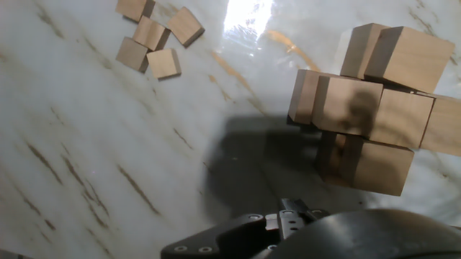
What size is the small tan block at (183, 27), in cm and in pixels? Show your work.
Real size ≈ 2.9 cm
Edges: (175, 35), (194, 18)
Size in the image = √((194 − 175)² + (35 − 18)²) = 25 px
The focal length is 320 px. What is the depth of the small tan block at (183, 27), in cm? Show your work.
Distance from the camera = focal length × real size / size in the image = 320 × 2.9 / 25 = 37.1 cm
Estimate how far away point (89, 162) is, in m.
0.441
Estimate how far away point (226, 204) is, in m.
0.445
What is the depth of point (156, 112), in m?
0.423
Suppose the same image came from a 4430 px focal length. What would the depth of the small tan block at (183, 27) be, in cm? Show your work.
Distance from the camera = focal length × real size / size in the image = 4430 × 2.9 / 25 = 513.9 cm
